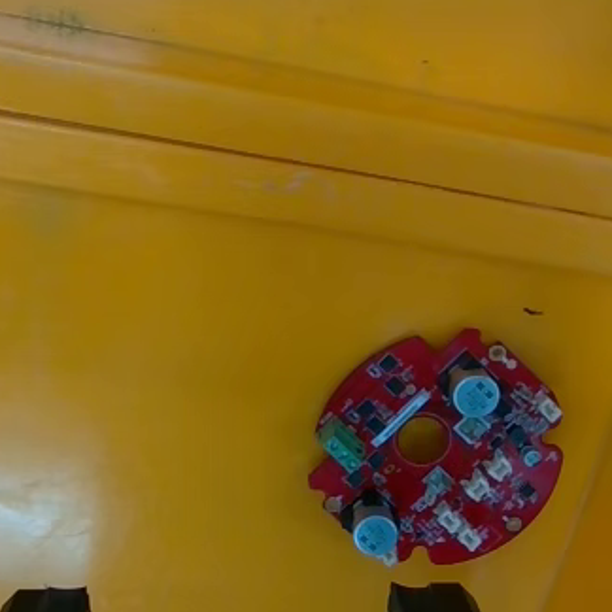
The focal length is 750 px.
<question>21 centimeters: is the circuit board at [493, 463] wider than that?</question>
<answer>No.</answer>
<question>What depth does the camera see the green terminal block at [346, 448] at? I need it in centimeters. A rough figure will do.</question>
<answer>26 centimeters.</answer>
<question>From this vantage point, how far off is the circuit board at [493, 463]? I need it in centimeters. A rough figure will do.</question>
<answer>27 centimeters.</answer>
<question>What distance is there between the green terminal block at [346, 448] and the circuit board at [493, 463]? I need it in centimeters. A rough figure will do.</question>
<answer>6 centimeters.</answer>
